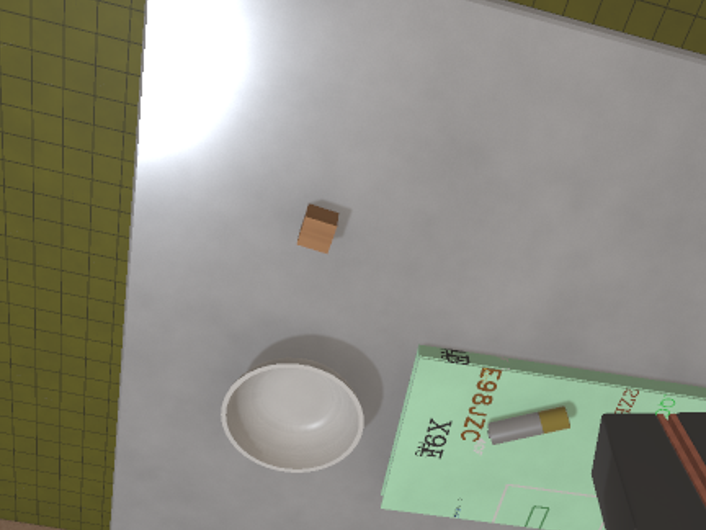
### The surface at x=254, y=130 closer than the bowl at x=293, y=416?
Yes.

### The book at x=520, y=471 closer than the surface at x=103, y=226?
Yes.

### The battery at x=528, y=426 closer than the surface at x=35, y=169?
Yes.

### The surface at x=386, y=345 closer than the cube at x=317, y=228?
No.

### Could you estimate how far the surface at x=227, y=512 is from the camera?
50.2 cm.

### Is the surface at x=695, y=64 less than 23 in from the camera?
Yes.

